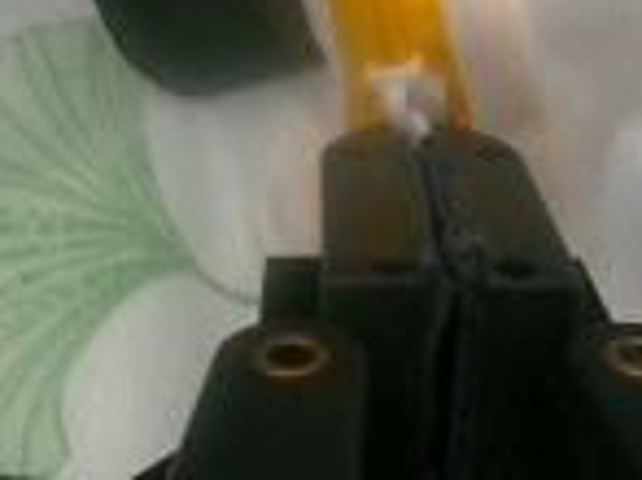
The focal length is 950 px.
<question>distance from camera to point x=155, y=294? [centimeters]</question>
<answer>Approx. 12 centimeters</answer>
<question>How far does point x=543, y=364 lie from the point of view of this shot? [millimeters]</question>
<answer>Approx. 77 millimeters</answer>
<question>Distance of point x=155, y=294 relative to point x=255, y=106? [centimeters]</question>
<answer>Approx. 3 centimeters</answer>
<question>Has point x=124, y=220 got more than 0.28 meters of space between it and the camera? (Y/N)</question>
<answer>N</answer>
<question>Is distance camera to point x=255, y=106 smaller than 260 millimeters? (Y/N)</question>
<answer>Y</answer>
